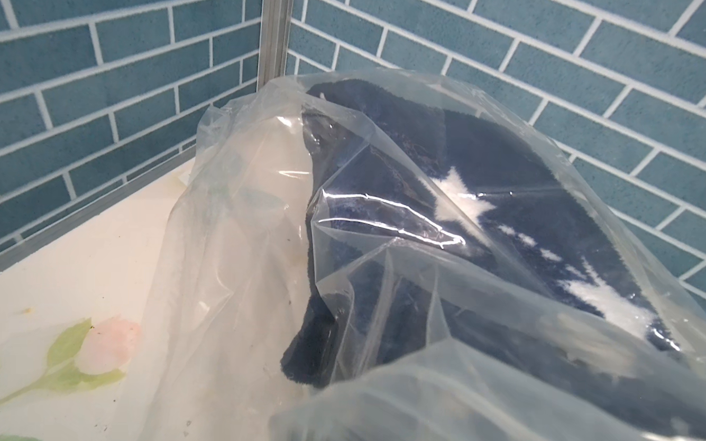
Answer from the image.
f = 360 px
the spot at pixel (163, 200) depth: 349 millimetres
camera-to-spot at pixel (121, 400) distance: 222 millimetres
extra depth of the spot at pixel (208, 8) over the spot at pixel (163, 335): 154 millimetres
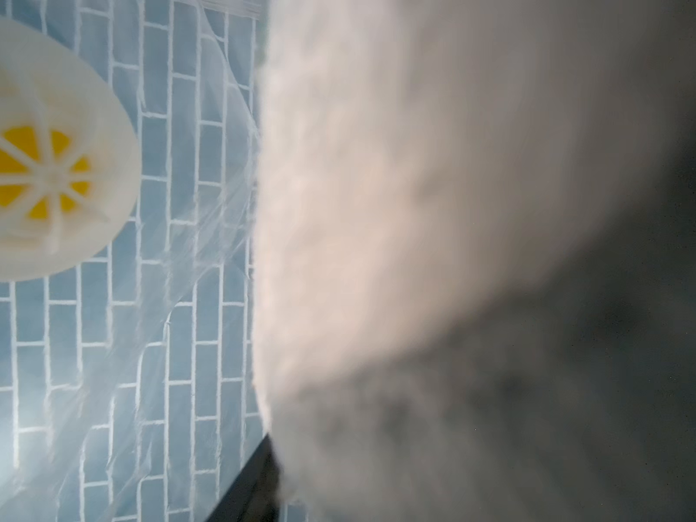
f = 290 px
the spot at pixel (137, 92) depth: 480 millimetres
camera-to-spot at pixel (21, 323) distance: 451 millimetres
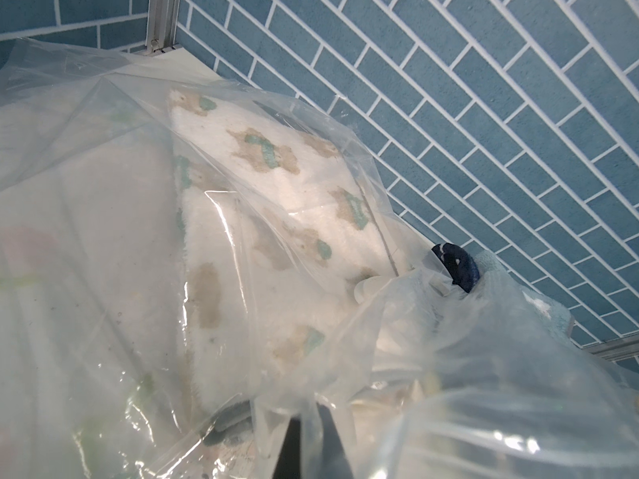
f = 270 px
the white blanket seen at (266, 187) depth: 278 millimetres
camera-to-spot at pixel (391, 28) distance: 415 millimetres
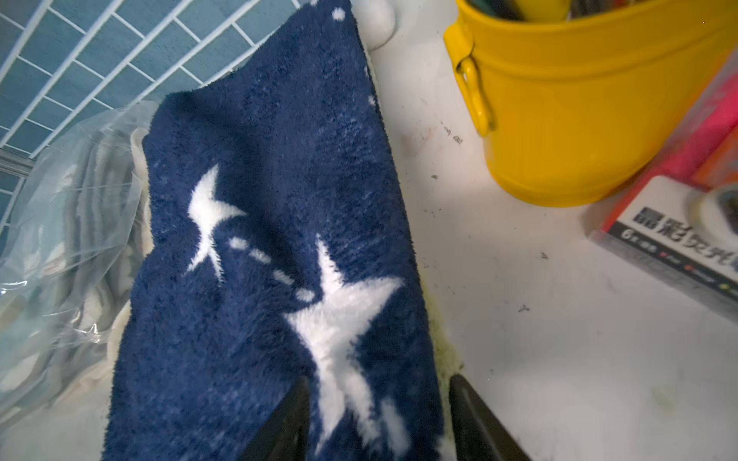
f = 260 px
the marker box seen at (678, 223) depth: 119 millimetres
camera-to-spot at pixel (132, 75) distance: 437 millimetres
